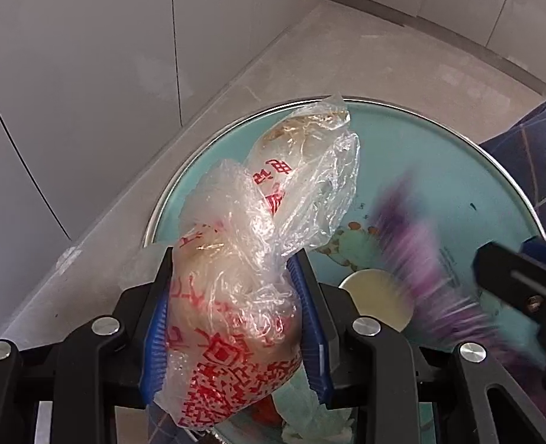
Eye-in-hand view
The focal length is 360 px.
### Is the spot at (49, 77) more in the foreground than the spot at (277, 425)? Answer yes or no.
No.

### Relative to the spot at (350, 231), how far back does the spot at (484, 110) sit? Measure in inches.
38.0

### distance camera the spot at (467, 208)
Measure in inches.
9.1

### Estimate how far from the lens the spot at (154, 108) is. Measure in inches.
28.4

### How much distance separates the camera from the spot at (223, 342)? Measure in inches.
3.4

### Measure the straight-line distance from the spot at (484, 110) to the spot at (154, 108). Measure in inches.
50.8

